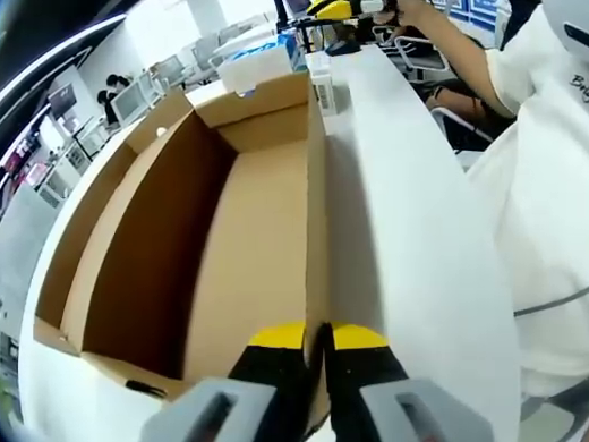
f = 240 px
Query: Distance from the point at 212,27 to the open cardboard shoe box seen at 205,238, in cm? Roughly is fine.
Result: I get 494 cm.
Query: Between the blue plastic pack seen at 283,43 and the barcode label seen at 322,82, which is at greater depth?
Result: The barcode label.
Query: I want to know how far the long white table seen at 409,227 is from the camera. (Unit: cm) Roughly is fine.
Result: About 19 cm from the camera.
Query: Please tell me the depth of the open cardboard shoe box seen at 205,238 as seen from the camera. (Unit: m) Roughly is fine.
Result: Looks like 0.24 m.
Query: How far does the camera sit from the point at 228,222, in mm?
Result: It's roughly 239 mm from the lens.
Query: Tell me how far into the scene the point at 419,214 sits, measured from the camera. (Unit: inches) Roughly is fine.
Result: Roughly 7 in.
